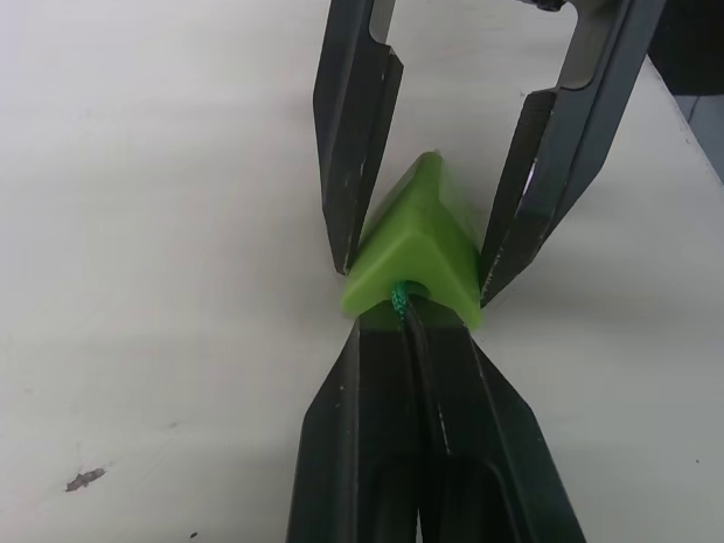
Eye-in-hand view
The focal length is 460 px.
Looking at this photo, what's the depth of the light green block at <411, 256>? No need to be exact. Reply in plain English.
0.09 m, roughly.
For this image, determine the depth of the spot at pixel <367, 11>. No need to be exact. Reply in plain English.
It's roughly 0.09 m from the lens.
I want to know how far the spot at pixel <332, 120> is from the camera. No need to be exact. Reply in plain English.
0.10 m, roughly.
